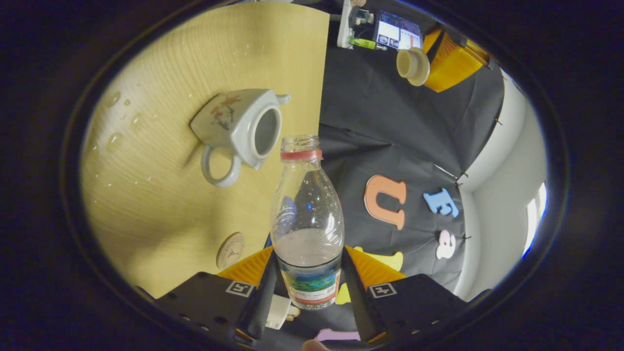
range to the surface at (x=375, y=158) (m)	0.98
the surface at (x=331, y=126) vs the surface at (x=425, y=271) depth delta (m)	0.51
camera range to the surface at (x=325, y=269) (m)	0.10
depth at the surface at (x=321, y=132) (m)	1.05
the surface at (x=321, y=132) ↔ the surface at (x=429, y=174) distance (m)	0.97
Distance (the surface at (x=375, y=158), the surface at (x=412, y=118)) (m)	0.43
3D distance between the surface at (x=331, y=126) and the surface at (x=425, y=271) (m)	1.31
